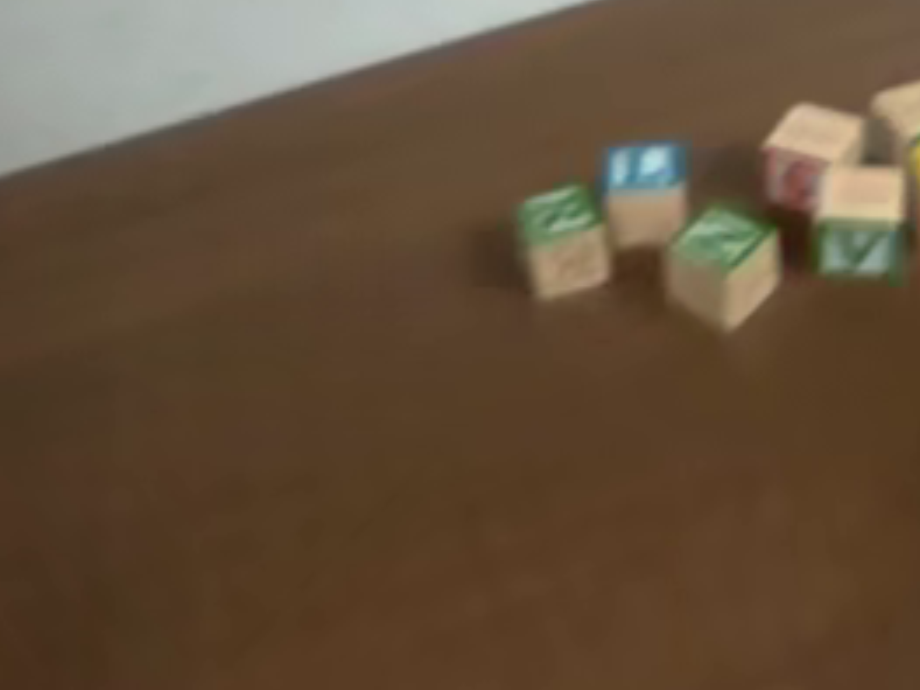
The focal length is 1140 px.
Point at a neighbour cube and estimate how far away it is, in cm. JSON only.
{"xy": [725, 257], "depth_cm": 41.8}
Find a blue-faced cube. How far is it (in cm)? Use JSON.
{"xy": [645, 169], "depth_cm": 46.1}
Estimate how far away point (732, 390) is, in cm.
40.9
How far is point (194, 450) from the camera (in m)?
0.436
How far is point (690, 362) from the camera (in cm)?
42.2
